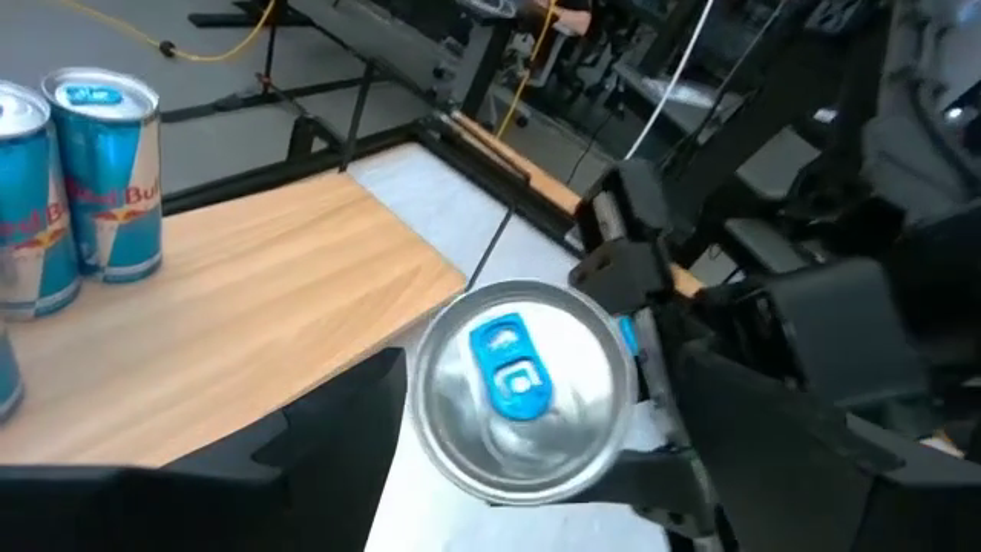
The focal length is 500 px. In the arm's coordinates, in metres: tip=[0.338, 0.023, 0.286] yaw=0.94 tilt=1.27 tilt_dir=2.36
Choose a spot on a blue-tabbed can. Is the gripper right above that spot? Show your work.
Blue-tabbed can: pixel (39, 262)
Spot straight below the gripper: (526, 386)
Error right in the image: about -0.213 m
Error up in the image: about 0.159 m
Image right, in the arm's axes = (cos(yaw), sin(yaw)) = (cos(0.94), sin(0.94)) = (0.590, 0.808)
Image up, in the arm's axes = (-sin(yaw), cos(yaw)) = (-0.808, 0.590)
Move = error right * image right + error up * image up = -0.213 * (0.590, 0.808) + 0.159 * (-0.808, 0.590) = (-0.254, -0.078) m
Goal = tip + move = (0.338, 0.023) + (-0.254, -0.078) = (0.084, -0.055) m
Distance to move = sqrt((-0.254)^2 + (-0.078)^2) = 0.266 m
Lined up (within 0.02 m)? 0.266 >= 0.02, so no
